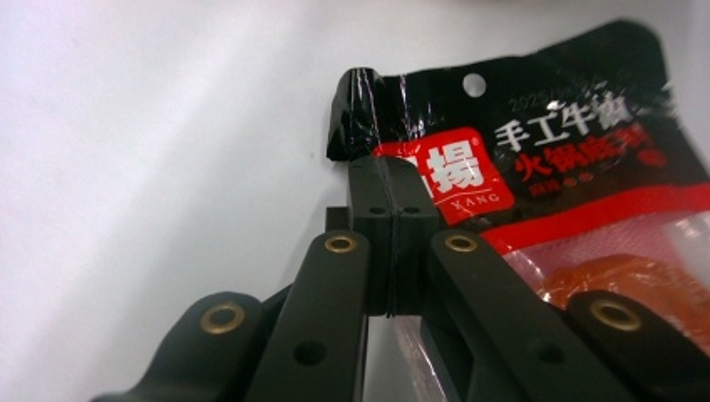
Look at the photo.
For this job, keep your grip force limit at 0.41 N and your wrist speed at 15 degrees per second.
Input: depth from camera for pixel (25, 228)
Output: Around 105 millimetres
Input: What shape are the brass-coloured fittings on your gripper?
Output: They are round rings with a hole in the middle.
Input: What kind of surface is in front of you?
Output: It is a plain white surface.
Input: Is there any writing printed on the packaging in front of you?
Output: Yes, there is.
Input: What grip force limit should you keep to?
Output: 0.41 N
